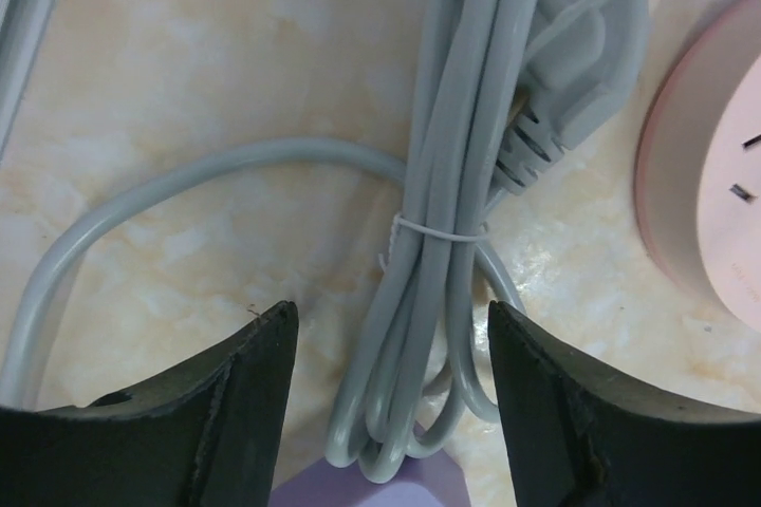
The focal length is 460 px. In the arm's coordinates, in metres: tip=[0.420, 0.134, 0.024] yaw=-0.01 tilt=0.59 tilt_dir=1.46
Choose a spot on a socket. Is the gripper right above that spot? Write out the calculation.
Socket: pixel (735, 157)
Where the gripper would land: (392, 312)
Gap right in the image ≈ 0.085 m
Gap up in the image ≈ 0.051 m
Image right, in the arm's axes = (cos(yaw), sin(yaw)) = (cos(-0.01), sin(-0.01)) = (1.000, -0.010)
Image up, in the arm's axes = (-sin(yaw), cos(yaw)) = (0.010, 1.000)
Move = gap right × image right + gap up × image up = 0.085 × (1.000, -0.010) + 0.051 × (0.010, 1.000) = (0.086, 0.050) m
Target = tip + move = (0.420, 0.134) + (0.086, 0.050) = (0.506, 0.184) m
Length of the move = √(0.086² + 0.050²) = 0.099 m
Lined up (within 0.02 m)? 0.099 ≥ 0.02, so no
